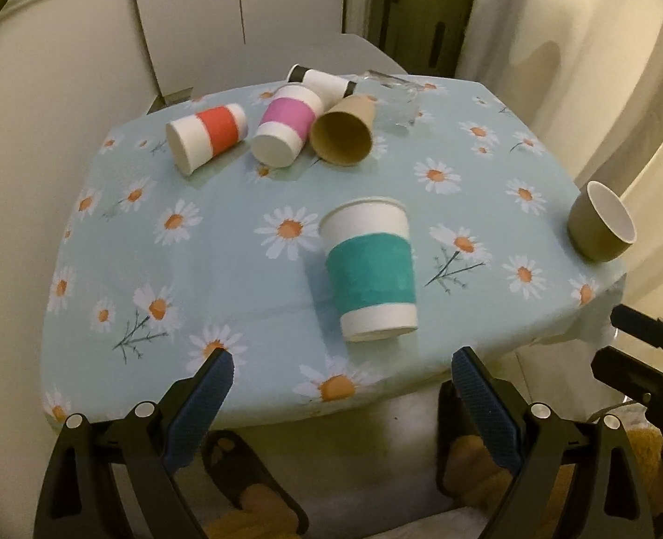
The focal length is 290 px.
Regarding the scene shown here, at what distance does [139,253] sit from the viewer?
26.2 cm

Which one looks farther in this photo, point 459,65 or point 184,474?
point 459,65

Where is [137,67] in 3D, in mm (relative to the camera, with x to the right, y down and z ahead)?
(-939, -955, 876)

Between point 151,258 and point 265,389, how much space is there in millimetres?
181

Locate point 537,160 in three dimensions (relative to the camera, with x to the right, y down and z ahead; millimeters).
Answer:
(330, -179, 354)

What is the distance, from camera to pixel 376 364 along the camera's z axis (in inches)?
8.44

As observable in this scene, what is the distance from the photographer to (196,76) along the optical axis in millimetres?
1139

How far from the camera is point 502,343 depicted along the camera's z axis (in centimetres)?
22.8

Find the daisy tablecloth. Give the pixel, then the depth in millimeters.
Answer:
(231, 259), 259 millimeters

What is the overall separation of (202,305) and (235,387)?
0.256 feet

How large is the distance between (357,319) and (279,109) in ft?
0.80

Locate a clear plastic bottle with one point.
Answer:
(394, 100)

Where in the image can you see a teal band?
(371, 271)

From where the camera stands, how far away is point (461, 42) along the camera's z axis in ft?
2.63

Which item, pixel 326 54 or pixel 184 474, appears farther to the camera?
pixel 326 54

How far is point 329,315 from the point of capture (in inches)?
9.23

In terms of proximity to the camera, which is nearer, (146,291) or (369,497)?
(146,291)

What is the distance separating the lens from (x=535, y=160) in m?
0.35

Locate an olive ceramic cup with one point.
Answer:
(599, 222)

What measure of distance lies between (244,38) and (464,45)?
3.356 feet

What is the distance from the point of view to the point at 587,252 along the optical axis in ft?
0.83
